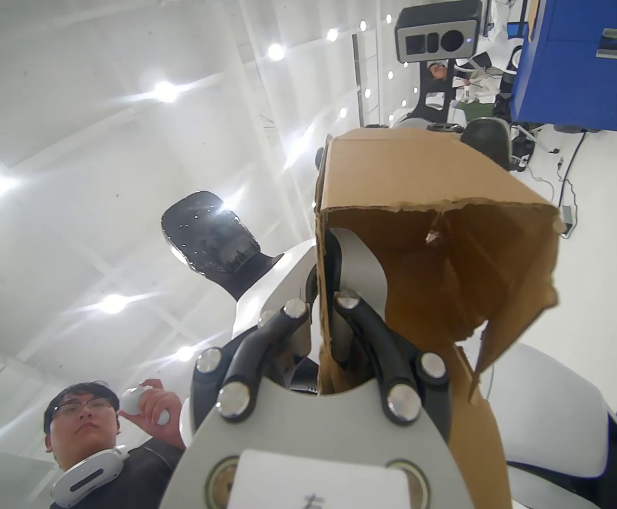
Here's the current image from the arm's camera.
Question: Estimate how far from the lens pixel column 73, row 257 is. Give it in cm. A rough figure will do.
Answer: Roughly 277 centimetres from the viewpoint.

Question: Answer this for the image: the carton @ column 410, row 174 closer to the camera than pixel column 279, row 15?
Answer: Yes.

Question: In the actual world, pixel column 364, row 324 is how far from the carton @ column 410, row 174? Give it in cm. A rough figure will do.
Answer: Straight line: 6 centimetres.

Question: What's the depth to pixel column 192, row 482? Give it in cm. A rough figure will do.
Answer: Close to 4 centimetres.

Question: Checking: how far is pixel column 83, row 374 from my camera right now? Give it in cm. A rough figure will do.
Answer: Depth: 300 centimetres.

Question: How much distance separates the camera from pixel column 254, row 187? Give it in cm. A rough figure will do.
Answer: 414 centimetres from the camera.

